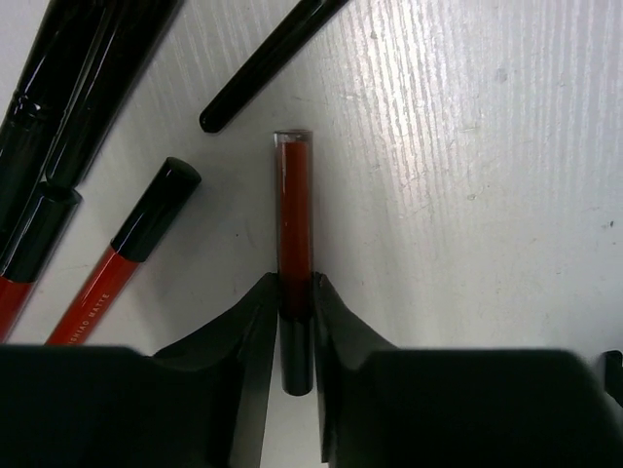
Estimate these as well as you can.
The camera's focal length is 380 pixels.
Quick one: depth of the black cap at x=297, y=359 in cm? 14.0
Distance of the surface at x=533, y=184 from the lens in cm? 13.2
Does the surface at x=529, y=84 sit beyond the 20 centimeters mark from the camera? (yes/no) No
Give me the depth of the surface at x=563, y=151. (in cm) 12.8
Does the surface at x=238, y=204 fall at a range of less than 30 centimeters from the camera? (yes/no) Yes
